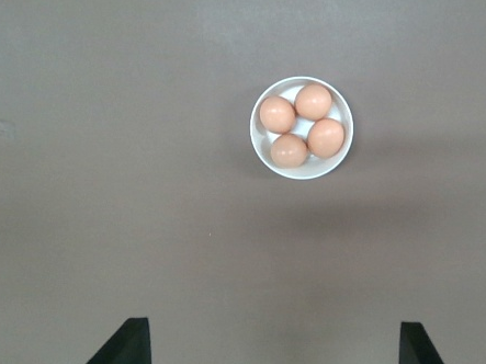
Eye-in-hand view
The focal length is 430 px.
Q1. What's the remaining forward stroke to the brown egg at x=327, y=134? Use m. A rough figure will do. Leave out the unit.
A1. 0.33

Q2. how far is the brown egg at x=327, y=134 off the gripper centerline, left or right? Use m. A rough figure will do.
A2. 0.04 right

Q3. The bowl at x=317, y=167 is on the left or the right of the end effector?
A3. right

Q4. Would the gripper still be short of the bowl at x=317, y=167 after advancing 0.2 m in the direction it points? True or false?
A4. True

